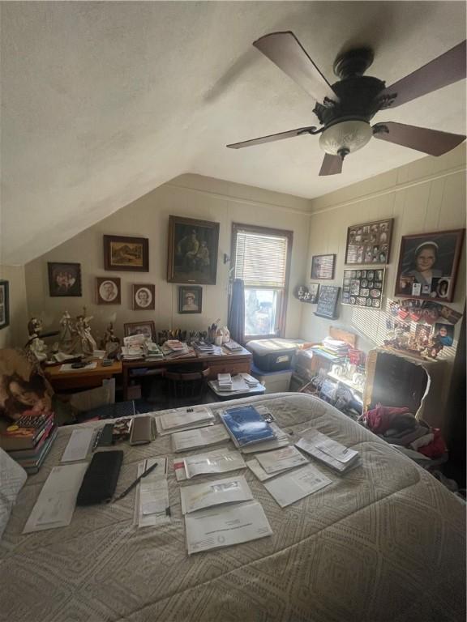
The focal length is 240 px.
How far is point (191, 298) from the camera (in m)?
2.836
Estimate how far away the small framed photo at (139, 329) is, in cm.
260.0
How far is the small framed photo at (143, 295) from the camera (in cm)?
262.5
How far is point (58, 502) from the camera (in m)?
0.842
